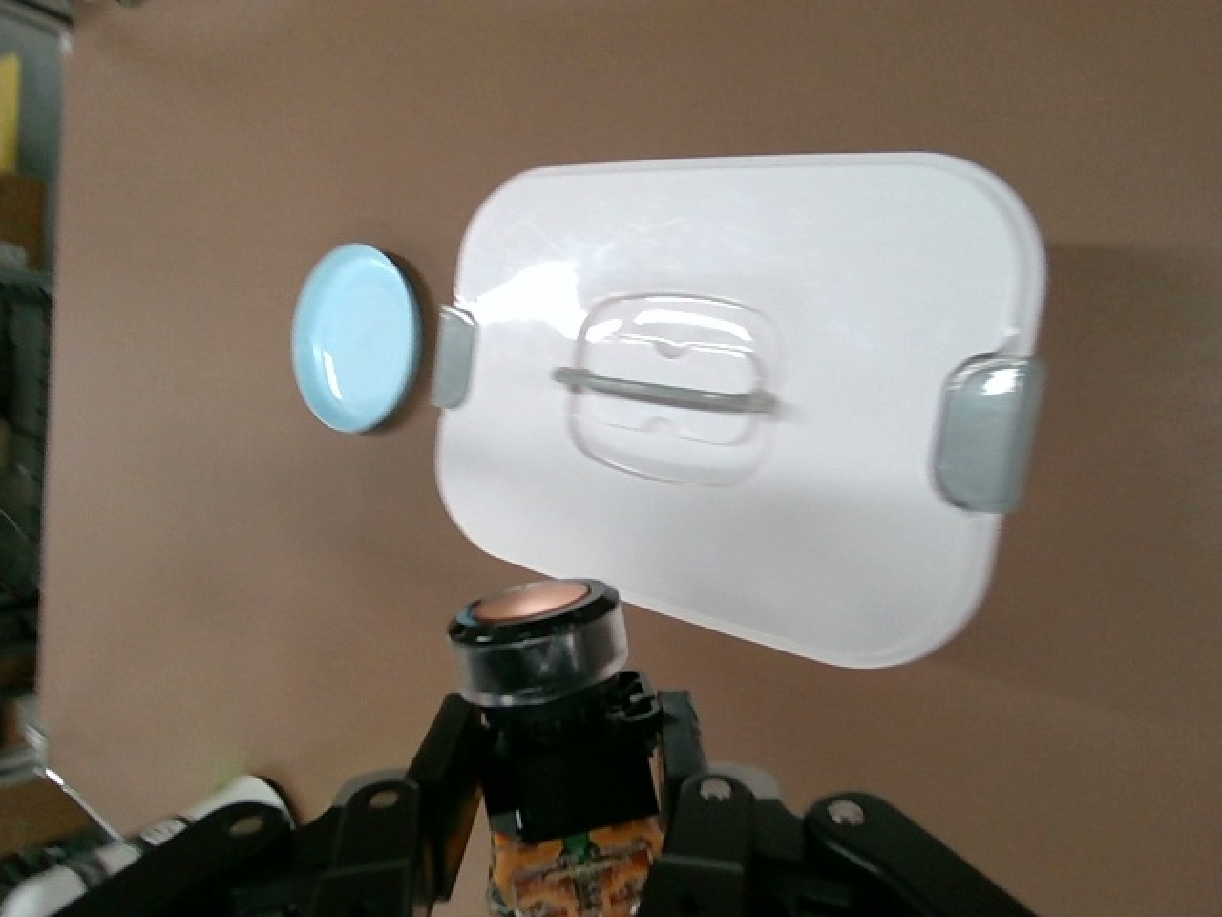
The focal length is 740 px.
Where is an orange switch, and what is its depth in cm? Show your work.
Pixel: (539, 648)
Opposite edges: (454, 658), (625, 626)
Span in pixels = √((625 - 454)² + (658 - 626)²) = 174 px
Physical span ≈ 3.3 cm
Distance from the camera = focal length × physical span / span in pixels = 740 × 3.3 / 174 = 14.0 cm
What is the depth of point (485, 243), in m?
0.454
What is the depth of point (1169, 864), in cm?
40.4
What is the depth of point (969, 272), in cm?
30.9
